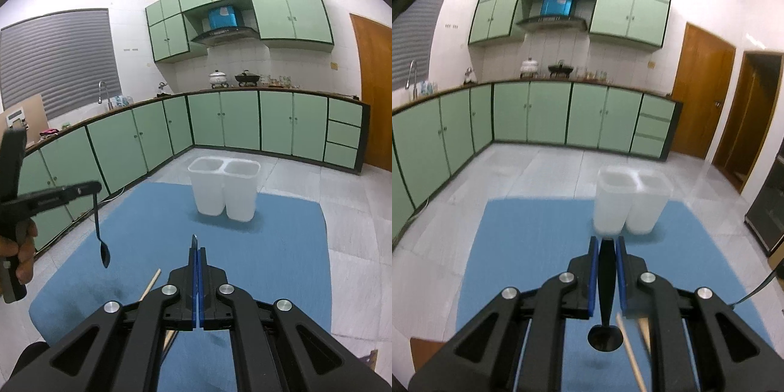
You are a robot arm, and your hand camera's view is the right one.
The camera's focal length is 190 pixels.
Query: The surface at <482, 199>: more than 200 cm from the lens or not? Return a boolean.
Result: False
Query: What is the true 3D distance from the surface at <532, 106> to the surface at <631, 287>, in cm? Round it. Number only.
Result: 210
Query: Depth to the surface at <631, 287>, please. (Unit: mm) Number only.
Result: 74
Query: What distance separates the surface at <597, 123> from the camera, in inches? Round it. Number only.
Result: 74
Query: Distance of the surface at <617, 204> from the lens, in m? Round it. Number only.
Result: 0.34
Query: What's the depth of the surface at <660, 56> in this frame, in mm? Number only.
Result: 1758
